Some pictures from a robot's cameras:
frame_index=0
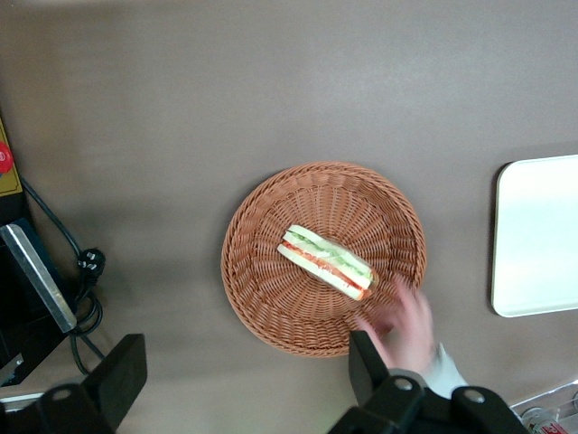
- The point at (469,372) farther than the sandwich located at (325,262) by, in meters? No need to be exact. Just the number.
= 0.17
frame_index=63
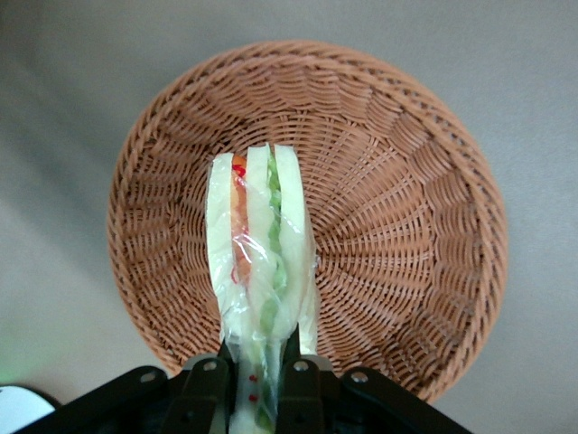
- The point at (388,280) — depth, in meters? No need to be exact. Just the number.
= 0.28
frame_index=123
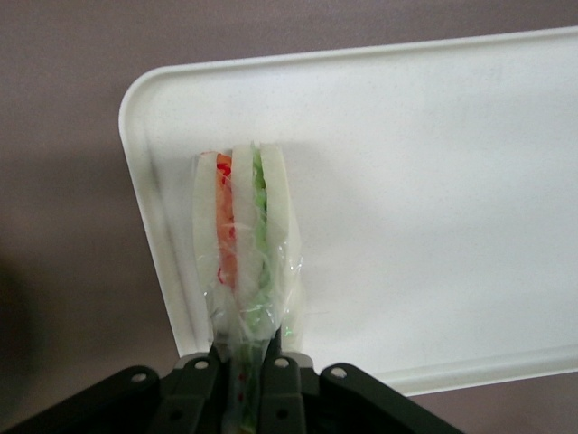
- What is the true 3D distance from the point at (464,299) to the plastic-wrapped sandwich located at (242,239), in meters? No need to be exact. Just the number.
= 0.20
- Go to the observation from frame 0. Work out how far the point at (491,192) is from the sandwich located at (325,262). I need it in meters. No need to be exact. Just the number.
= 0.30
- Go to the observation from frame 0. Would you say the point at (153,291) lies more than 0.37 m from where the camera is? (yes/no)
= Yes.
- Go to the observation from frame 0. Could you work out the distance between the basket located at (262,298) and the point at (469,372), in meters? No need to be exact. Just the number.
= 0.40
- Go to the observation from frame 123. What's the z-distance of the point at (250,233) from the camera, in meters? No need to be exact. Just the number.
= 0.16
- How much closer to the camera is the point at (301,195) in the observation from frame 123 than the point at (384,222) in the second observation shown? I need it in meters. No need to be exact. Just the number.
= 0.04
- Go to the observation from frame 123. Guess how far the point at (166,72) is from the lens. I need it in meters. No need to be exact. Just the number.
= 0.20
